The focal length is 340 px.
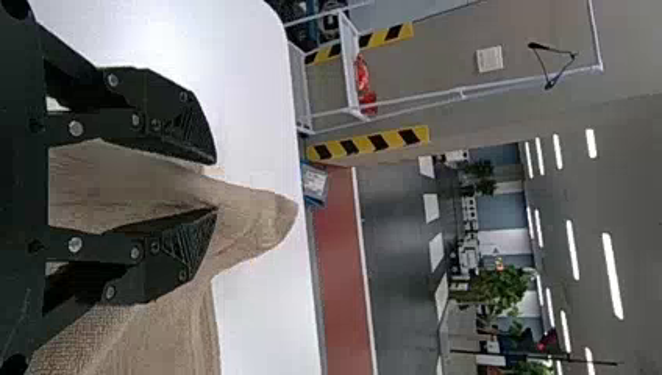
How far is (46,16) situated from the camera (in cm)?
21.6

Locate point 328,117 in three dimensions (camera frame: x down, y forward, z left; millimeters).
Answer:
(-430, 2137, 16)

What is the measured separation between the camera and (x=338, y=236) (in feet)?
8.85

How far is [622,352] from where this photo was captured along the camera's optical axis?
203.70 inches

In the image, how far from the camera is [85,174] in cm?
21.6

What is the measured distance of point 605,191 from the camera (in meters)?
5.01

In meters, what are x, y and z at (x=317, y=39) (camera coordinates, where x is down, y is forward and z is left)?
(-0.976, 2.251, 0.090)

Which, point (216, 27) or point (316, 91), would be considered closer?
point (216, 27)

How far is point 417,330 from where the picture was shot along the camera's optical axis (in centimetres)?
465.7

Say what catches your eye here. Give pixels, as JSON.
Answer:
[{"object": "bunched towel", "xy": [261, 217]}]

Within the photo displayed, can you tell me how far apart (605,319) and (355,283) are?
5.55 m

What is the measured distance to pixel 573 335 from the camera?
818.8 centimetres

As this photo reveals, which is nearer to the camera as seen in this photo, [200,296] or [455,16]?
[200,296]

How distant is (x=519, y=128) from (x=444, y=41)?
66.2 centimetres

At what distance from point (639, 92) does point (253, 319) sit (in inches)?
77.33

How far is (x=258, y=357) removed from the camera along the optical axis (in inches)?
14.16

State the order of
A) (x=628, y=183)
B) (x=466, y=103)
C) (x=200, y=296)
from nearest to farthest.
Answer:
(x=200, y=296)
(x=466, y=103)
(x=628, y=183)

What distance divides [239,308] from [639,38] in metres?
2.07
